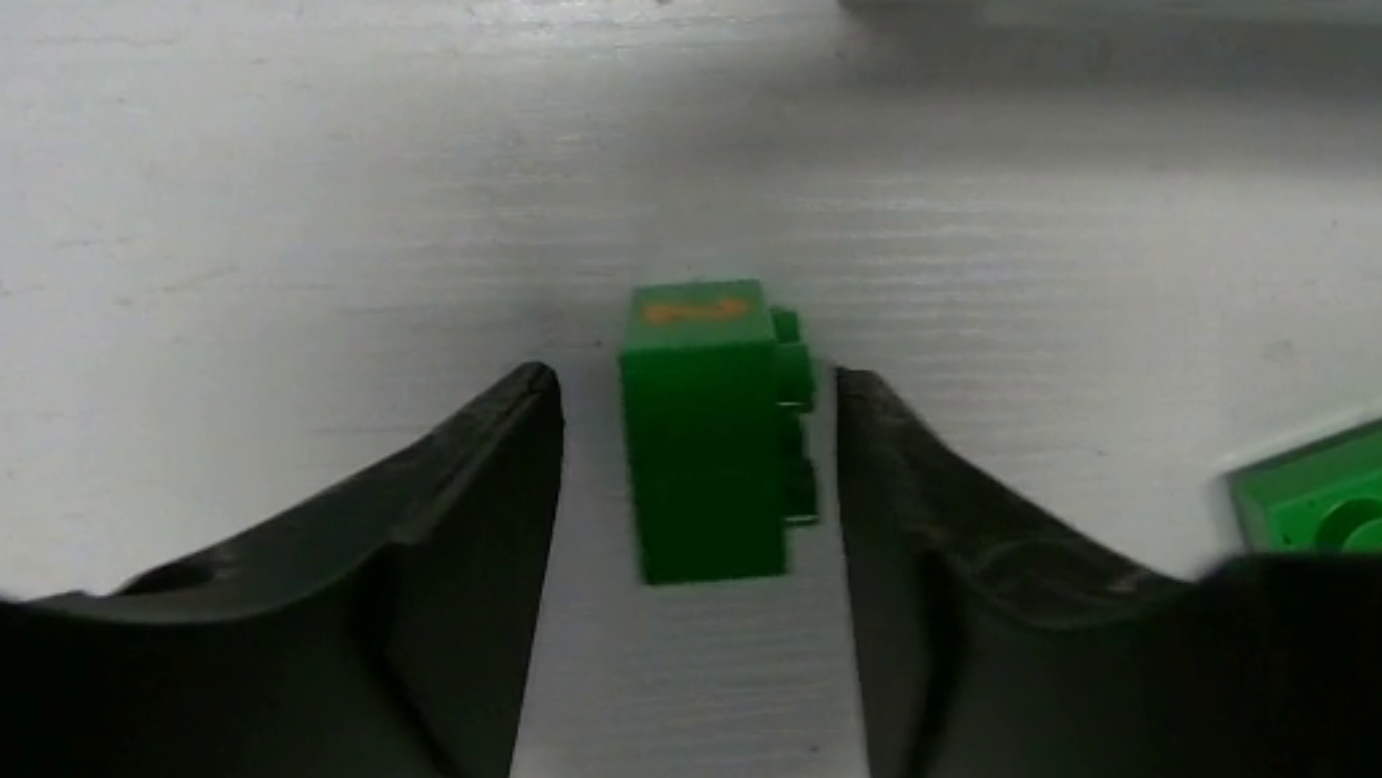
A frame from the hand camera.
[request] Tell me the width of the small green block at (707, 489) in the real world. I need it in centimetres. Number only.
[reply] 2.2
[request] The length of the small green block at (707, 489) is what, in centimetres? Number only.
[reply] 4.0
